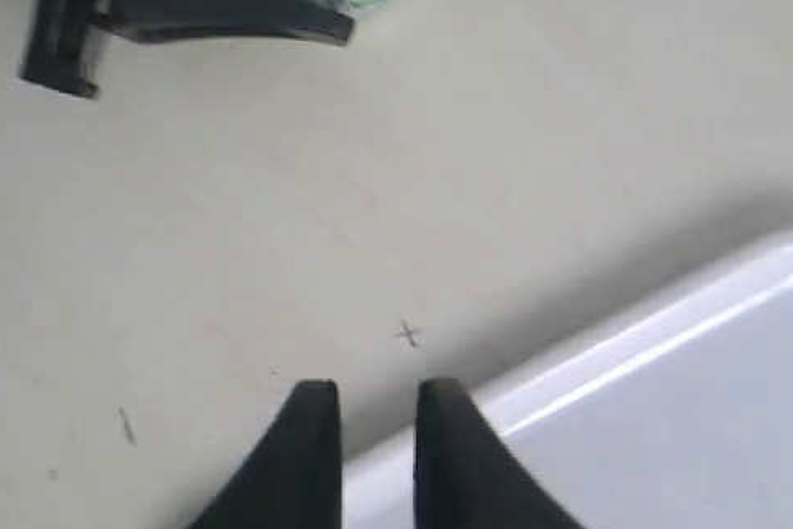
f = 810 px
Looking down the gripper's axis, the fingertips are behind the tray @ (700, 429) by 113 mm.
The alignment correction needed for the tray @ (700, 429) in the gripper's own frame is 102 mm right and 77 mm down.
